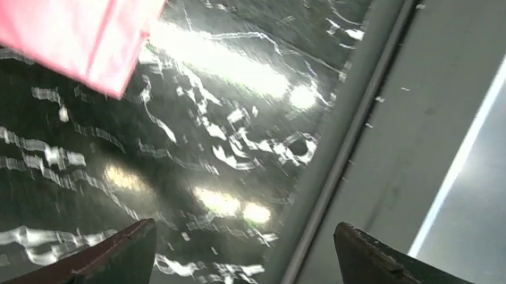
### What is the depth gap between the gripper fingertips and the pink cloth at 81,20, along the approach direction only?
15.1 cm

